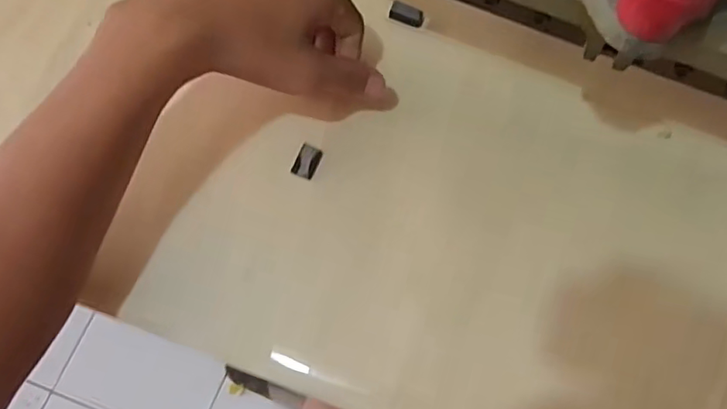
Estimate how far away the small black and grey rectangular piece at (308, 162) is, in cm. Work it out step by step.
Edges: (314, 146), (299, 178)
Actual size ≈ 2.3 cm
Apparent size = √((314 − 299)² + (178 − 146)²) = 35 px
Focal length ≈ 560 px
Depth = focal length × actual size / apparent size = 560 × 2.3 / 35 = 36.8 cm
